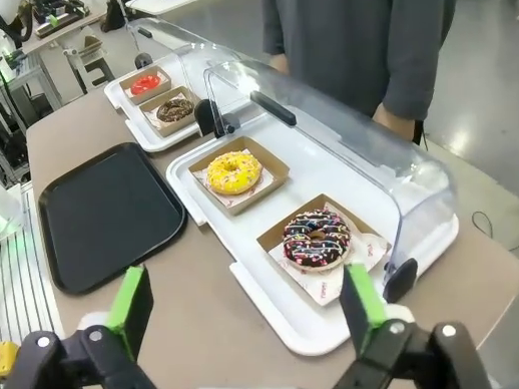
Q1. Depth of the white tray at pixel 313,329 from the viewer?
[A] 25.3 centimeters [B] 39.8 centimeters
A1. [B]

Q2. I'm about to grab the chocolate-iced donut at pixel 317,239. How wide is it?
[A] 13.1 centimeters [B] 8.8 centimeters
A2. [B]

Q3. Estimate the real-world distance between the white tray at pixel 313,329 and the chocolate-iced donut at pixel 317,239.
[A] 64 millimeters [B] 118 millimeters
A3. [B]

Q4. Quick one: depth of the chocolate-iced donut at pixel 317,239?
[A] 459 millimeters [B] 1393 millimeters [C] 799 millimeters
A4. [A]

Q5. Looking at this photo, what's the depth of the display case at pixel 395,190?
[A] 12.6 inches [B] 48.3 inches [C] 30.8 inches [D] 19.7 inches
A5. [A]

